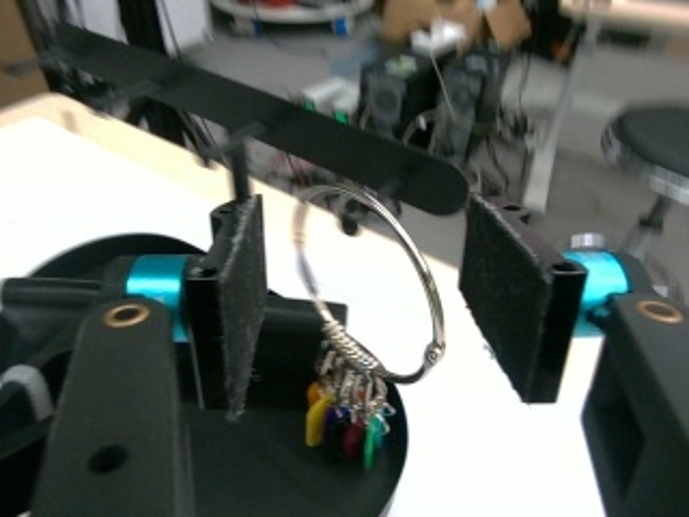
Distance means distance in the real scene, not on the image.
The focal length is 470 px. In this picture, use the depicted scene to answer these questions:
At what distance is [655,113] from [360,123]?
89.0 centimetres

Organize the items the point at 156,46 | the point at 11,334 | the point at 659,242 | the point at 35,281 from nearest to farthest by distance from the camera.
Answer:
the point at 35,281
the point at 11,334
the point at 156,46
the point at 659,242

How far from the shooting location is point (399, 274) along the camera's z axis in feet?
1.338

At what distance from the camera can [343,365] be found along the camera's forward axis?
0.240 m

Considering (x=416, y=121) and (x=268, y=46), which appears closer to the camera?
(x=416, y=121)

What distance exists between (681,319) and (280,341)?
0.647 ft

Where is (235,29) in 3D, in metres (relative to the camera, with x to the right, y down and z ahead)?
(-0.627, -1.320, 2.659)

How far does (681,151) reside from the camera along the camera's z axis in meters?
0.812

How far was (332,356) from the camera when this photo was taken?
24.3 cm

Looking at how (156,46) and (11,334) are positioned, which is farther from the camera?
(156,46)

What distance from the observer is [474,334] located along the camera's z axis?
35.3 centimetres

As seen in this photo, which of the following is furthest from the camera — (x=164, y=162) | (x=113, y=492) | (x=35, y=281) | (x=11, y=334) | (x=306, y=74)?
(x=306, y=74)

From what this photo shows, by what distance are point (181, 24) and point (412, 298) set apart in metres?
2.252

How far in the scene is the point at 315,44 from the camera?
2550 mm

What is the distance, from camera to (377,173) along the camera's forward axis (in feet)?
0.612

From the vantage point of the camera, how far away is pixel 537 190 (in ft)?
5.003

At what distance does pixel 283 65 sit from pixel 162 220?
2097 mm

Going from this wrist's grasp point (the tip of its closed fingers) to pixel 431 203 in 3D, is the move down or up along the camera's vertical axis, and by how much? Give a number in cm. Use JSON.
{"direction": "up", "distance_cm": 2.7}

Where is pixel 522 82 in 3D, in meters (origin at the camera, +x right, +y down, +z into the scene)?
(0.808, -0.800, 2.155)

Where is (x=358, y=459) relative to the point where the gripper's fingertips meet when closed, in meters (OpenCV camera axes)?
(0.003, 0.112, 0.162)

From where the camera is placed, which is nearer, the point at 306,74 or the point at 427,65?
the point at 427,65

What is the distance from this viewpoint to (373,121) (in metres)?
1.566

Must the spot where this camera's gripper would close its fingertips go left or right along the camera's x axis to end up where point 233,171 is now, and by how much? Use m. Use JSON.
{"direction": "left", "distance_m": 0.064}

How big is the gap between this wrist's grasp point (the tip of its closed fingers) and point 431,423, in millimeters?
217

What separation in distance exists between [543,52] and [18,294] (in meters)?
2.682

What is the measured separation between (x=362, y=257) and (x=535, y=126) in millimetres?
1738

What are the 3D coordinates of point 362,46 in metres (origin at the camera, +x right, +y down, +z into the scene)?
(0.099, -1.162, 2.561)
